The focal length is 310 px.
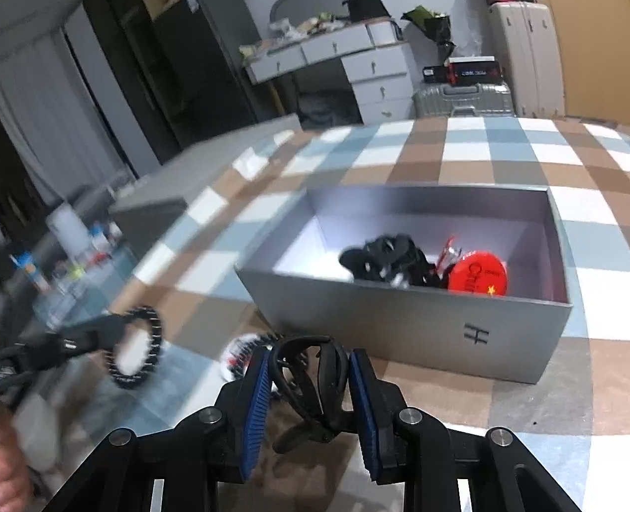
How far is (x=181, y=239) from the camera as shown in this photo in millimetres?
414

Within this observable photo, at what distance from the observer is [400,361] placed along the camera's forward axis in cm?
16.7

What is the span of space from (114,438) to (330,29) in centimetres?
186.8

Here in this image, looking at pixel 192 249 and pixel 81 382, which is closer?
pixel 81 382

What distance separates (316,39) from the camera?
1.378 m

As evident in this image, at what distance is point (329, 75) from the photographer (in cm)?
187.4

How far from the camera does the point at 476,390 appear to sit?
0.137m

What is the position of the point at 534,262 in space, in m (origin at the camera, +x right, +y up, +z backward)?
(0.150, -0.001, -0.170)

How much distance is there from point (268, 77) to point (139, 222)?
1493 mm

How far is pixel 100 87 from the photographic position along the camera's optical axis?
2.123 meters

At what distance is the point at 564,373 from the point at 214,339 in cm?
25.0

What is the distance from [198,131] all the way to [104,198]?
102.6 centimetres

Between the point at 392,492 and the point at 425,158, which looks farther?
the point at 425,158

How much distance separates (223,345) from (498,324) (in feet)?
0.637

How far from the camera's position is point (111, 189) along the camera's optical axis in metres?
1.446

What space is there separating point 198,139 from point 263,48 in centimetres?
93.9

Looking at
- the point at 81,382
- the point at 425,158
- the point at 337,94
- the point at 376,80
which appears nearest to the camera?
the point at 81,382

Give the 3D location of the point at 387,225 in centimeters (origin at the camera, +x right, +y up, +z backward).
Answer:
(5.5, 2.3, -22.7)

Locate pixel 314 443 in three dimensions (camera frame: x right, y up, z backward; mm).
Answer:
(0, -101, -144)

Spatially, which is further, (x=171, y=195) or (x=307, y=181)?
(x=171, y=195)

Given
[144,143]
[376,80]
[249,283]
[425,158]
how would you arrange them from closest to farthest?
1. [249,283]
2. [425,158]
3. [376,80]
4. [144,143]

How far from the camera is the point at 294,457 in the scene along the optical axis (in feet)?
0.462

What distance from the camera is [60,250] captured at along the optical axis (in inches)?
42.17
